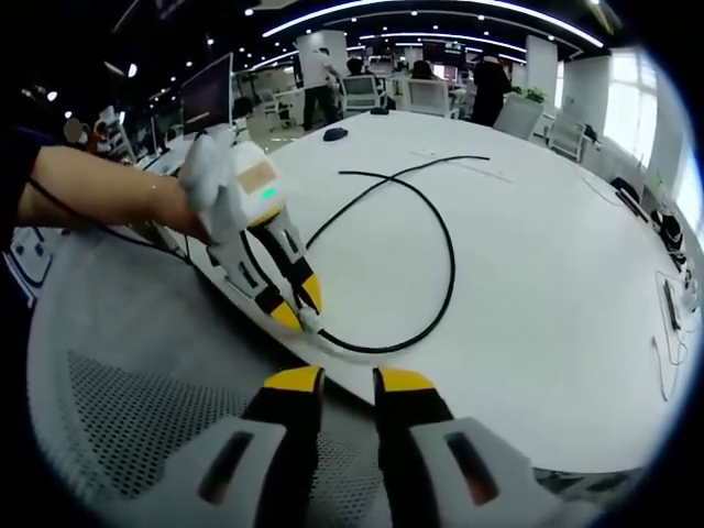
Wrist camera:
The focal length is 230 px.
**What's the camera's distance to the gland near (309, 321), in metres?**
0.234 m.

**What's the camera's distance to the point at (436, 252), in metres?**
0.318 m.

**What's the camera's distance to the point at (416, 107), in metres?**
1.919 m.

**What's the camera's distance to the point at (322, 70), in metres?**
2.532 m.

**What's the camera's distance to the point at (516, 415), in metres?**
0.158 m.

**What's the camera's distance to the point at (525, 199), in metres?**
0.400 m.

